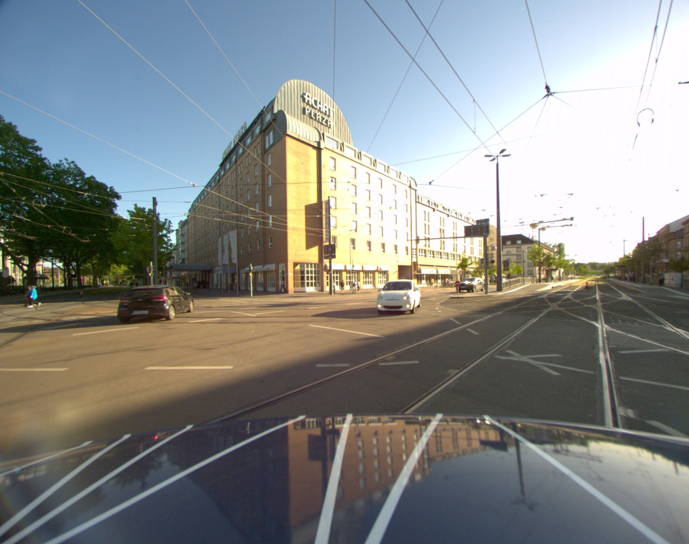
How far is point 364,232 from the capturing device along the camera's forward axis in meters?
42.3

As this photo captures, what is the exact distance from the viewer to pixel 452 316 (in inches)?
366

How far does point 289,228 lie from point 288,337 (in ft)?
86.0

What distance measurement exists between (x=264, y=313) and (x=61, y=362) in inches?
311

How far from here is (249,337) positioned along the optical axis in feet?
25.5

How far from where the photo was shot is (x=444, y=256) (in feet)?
209

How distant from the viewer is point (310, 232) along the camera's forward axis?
34683 millimetres

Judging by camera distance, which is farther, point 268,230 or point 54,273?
point 54,273

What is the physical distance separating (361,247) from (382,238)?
5.96 metres

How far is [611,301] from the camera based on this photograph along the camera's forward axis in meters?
13.0

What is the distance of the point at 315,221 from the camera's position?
3536cm

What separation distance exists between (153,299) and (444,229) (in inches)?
2495

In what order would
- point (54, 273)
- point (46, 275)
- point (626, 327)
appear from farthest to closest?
point (54, 273), point (46, 275), point (626, 327)

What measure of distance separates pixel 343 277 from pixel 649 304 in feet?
99.8

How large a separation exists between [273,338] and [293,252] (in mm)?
25733

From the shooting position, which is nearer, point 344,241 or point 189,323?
point 189,323

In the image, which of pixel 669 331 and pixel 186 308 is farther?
pixel 186 308

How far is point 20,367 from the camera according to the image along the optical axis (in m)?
5.39

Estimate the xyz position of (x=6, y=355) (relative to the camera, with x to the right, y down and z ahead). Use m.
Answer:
(-7.97, 1.97, 6.39)

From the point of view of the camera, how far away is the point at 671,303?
12006 mm

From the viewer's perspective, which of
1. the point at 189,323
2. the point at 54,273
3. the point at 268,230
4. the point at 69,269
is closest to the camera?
the point at 189,323

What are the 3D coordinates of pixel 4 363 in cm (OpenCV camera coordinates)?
(-717, 194, 570)

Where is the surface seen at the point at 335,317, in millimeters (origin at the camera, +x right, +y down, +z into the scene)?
(-382, 1973, 11512)
